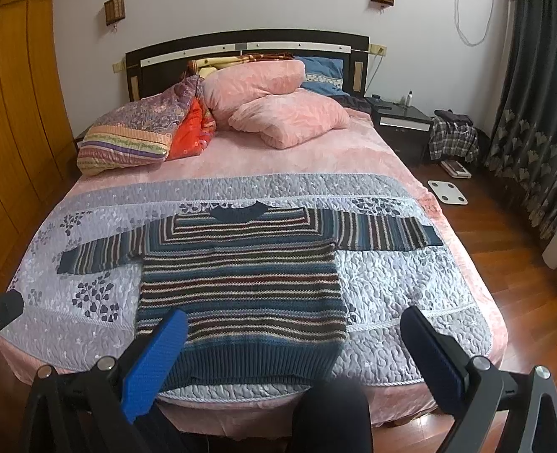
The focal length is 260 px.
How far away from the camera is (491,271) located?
1126 mm

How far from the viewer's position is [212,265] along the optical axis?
660 mm

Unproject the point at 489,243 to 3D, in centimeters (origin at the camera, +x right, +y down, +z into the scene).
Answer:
(141.8, 9.6, 129.7)

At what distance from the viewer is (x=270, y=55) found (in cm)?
128.4

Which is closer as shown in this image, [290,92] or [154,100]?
[154,100]

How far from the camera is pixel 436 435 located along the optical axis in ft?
1.97

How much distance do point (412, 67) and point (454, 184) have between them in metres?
1.08

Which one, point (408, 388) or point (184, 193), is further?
point (184, 193)

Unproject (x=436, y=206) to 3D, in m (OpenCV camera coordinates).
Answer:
(0.625, -0.087, 0.882)

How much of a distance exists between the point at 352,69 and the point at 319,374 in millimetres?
2037

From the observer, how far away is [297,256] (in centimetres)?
67.6

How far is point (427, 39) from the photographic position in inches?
58.07

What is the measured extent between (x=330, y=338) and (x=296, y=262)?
0.23m

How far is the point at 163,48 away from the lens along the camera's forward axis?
1513 mm

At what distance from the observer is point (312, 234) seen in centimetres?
73.5

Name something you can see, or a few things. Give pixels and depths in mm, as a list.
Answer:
- striped knit sweater (243,286): 610 mm

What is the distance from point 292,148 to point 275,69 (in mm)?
489

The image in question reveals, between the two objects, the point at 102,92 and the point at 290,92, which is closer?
the point at 290,92
